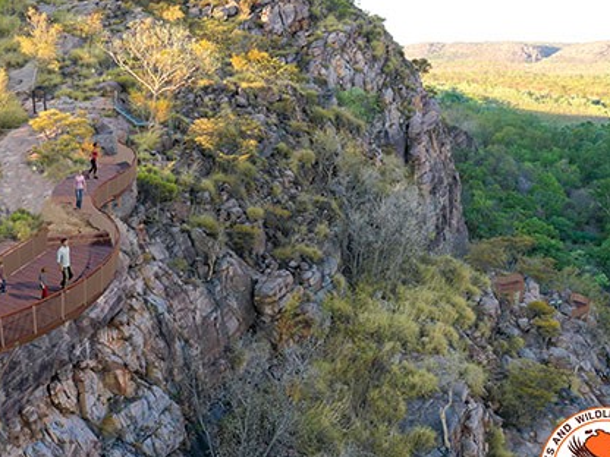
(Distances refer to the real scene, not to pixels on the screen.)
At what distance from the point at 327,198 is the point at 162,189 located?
39.3ft

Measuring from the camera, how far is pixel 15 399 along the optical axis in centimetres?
1304

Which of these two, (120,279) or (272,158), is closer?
(120,279)

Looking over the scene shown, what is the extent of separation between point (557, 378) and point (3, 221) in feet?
78.5

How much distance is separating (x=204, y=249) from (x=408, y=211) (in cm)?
1324

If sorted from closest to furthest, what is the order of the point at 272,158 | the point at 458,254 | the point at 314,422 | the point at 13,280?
the point at 13,280, the point at 314,422, the point at 272,158, the point at 458,254

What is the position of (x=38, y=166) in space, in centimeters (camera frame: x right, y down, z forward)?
(-1055, -247, 2104)

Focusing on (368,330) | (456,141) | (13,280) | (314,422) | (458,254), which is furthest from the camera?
(456,141)

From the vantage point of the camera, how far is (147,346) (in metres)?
16.8

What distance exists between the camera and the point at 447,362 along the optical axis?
2363 centimetres

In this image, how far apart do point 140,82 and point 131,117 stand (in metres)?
4.76

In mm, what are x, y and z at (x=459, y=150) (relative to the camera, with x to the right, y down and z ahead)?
(20653, -10519, 74303)

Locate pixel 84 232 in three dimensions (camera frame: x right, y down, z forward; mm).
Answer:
(-7037, 117, 16959)

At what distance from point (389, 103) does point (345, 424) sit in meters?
31.5

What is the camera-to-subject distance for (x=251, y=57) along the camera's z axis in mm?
39210

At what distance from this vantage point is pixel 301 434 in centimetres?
1841

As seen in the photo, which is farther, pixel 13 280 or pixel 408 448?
pixel 408 448

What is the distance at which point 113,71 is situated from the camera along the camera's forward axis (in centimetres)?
3273

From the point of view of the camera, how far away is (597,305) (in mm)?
39729

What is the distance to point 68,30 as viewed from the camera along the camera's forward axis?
38.2 m

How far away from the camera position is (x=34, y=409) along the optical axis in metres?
13.3

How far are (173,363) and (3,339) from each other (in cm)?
700

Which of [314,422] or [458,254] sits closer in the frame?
[314,422]
